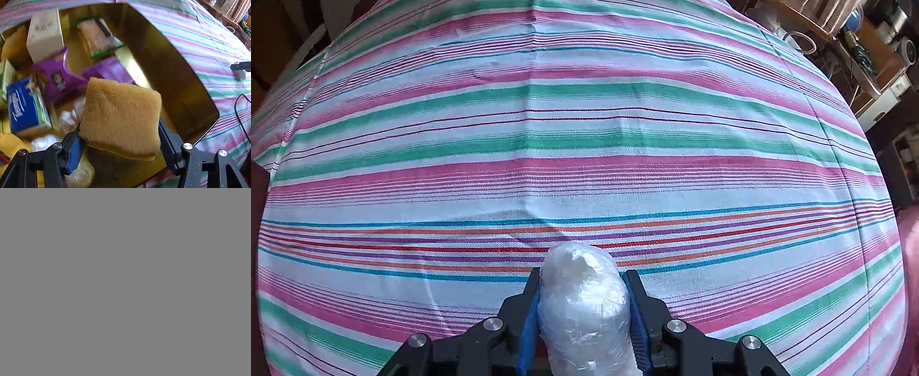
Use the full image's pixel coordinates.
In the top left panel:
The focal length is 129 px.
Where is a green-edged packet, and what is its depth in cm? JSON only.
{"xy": [99, 38], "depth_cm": 19.1}
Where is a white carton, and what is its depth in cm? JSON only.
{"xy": [45, 38], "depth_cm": 13.8}
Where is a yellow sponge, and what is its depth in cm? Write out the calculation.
Pixel: (123, 118)
Edges: (83, 112), (158, 126)
Apparent size = sqrt((158 - 83)**2 + (126 - 112)**2) = 76 px
Real size ~ 5.8 cm
Depth = focal length * real size / apparent size = 129 * 5.8 / 76 = 9.8 cm
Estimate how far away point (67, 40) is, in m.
0.222
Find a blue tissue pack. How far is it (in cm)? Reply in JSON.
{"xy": [24, 105], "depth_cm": 11.7}
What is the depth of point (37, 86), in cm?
13.4
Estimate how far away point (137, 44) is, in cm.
24.3
